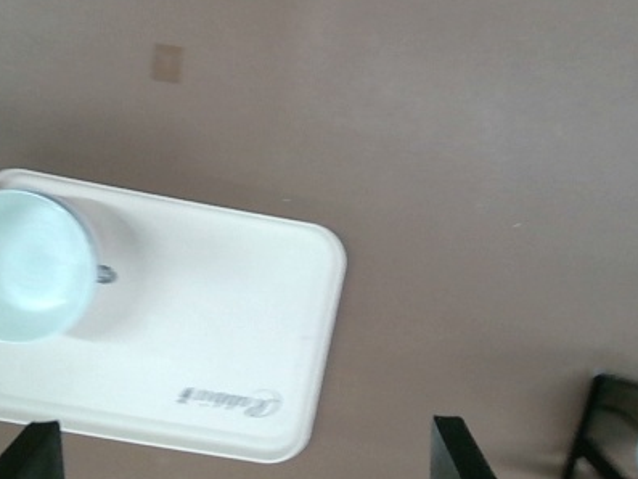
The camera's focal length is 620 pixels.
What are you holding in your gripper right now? Nothing
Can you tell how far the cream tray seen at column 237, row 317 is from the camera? 54.1 centimetres
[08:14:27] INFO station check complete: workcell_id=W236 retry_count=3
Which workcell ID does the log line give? W236
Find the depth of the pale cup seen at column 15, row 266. 49.8 centimetres
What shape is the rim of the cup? Round
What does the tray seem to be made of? It looks like it's made of smooth, hard plastic.
